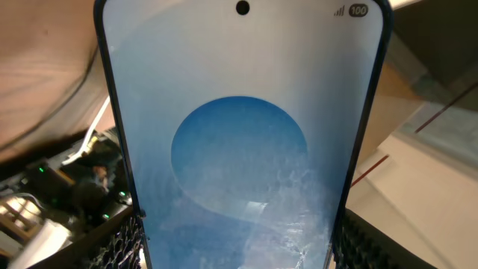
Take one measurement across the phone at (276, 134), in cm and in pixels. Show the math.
Real size ≈ 7.7 cm
Endpoints: (119, 134), (363, 134)
Size in the image = 363 − 119 = 244 px
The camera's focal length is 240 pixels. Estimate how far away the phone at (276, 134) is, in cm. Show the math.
Distance from the camera = focal length × real size / size in the image = 240 × 7.7 / 244 = 7.6 cm
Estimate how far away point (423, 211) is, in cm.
180.1
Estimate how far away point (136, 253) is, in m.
0.088
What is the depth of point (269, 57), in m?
0.067
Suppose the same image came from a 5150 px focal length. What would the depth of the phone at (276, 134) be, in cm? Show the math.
Distance from the camera = focal length × real size / size in the image = 5150 × 7.7 / 244 = 162.5 cm
